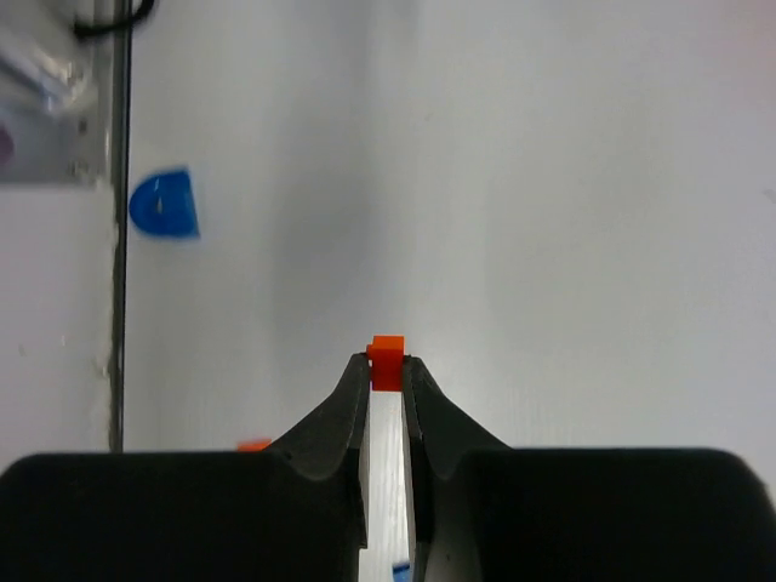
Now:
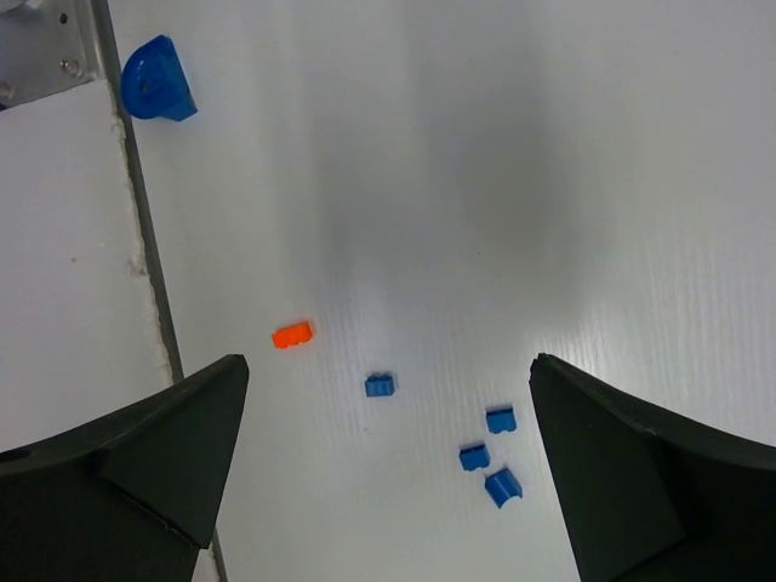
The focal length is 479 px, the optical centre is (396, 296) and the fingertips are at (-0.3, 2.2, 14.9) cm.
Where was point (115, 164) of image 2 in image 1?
[103, 265]
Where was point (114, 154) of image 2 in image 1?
[103, 256]
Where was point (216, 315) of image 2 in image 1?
[175, 426]
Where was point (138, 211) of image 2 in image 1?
[114, 315]
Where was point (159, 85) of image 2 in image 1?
[172, 210]
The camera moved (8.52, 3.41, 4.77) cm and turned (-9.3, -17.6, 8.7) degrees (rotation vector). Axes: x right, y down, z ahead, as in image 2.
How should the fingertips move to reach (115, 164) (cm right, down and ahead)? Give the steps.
In image 1: (103, 265)
Lens distortion: small
Corrected for the turn = (103, 265) rotated by (9.3, 17.6, -8.7) degrees = (268, 224)
Parallax in x = 268 - 115 = 153 px
Pixels from centre = 268 - 396 = -128 px
Depth = (focal length * move right - pixels from centre * move ahead) / parallax = (479 * 8.52 - (-128) * 4.77) / 153 = (4081.08 - (-610.56)) / 153 = 4691.64 / 153 = 30.7 cm
Right of the camera: about -18.3 cm
Down from the camera: about -8.6 cm
Offset = (right, down, depth) - fingertips = (-18.3, -8.6, 30.7) - (-0.3, 2.2, 14.9) = (-18.0, -10.8, 15.8) cm
Would the fingertips close on that exact spot? no
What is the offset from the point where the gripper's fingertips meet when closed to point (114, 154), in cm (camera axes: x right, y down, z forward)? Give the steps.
In image 1: (103, 256)
Lens distortion: small
Corrected for the turn = (103, 256) rotated by (9.3, 17.6, -8.7) degrees = (266, 216)
Parallax in x = 266 - 114 = 152 px
Pixels from centre = 266 - 396 = -130 px
Depth = (focal length * move right - pixels from centre * move ahead) / parallax = (479 * 8.52 - (-130) * 4.77) / 152 = (4081.08 - (-620.1)) / 152 = 4701.18 / 152 = 30.9 cm
Right of the camera: about -18.5 cm
Down from the camera: about -9.3 cm
Offset = (right, down, depth) - fingertips = (-18.5, -9.3, 30.9) - (-0.3, 2.2, 14.9) = (-18.2, -11.5, 16.0) cm
Would the fingertips close on that exact spot? no
